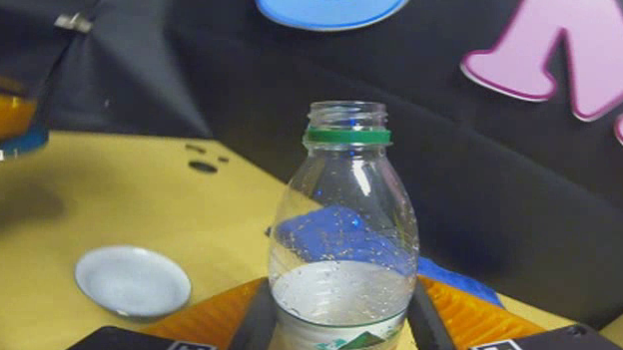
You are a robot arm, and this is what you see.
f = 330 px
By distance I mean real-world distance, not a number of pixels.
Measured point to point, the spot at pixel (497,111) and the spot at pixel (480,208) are 7.2 in apart.
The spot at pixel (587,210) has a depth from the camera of 15.4 in.
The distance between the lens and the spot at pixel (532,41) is 15.9 in.
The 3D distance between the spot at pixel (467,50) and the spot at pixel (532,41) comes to 4.6 in.
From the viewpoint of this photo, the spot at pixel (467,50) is 18.4 in away.
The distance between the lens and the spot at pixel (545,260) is 17.0 in.
